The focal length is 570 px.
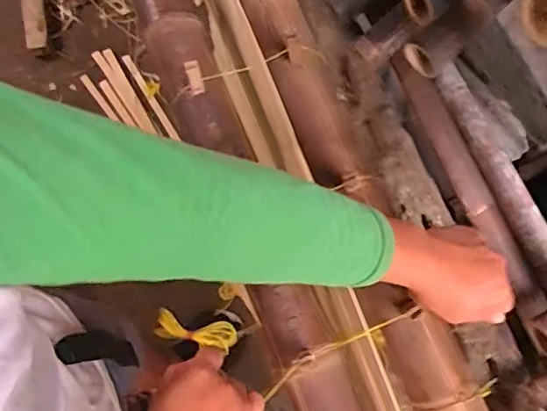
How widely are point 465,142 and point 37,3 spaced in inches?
47.14

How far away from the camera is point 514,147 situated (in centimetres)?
177.2

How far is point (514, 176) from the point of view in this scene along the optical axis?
47.41 inches

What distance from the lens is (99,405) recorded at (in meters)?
0.567

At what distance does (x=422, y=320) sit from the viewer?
569 mm

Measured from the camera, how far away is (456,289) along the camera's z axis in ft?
1.739

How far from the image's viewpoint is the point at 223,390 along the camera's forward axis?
52.7cm

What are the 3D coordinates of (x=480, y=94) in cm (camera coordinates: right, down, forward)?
(66.0, -35.3, 180.7)

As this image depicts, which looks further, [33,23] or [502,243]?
[33,23]

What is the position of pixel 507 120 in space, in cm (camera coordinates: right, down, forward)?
(73.2, -26.5, 177.8)

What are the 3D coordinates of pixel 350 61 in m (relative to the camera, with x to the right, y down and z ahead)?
(0.181, -0.340, 1.338)

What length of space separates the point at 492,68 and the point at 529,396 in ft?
3.458

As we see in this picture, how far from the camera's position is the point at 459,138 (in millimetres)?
1229

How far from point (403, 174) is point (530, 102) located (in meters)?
0.692

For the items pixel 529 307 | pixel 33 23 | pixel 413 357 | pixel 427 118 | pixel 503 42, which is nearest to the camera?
pixel 413 357

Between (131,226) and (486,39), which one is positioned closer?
(131,226)

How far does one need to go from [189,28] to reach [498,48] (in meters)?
1.347

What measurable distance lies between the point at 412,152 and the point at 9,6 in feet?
3.950

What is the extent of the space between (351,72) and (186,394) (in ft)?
3.284

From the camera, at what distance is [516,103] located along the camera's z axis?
174.8 cm

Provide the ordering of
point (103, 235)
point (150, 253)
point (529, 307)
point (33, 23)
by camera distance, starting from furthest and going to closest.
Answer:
point (33, 23) → point (529, 307) → point (150, 253) → point (103, 235)

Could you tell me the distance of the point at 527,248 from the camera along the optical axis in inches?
45.76
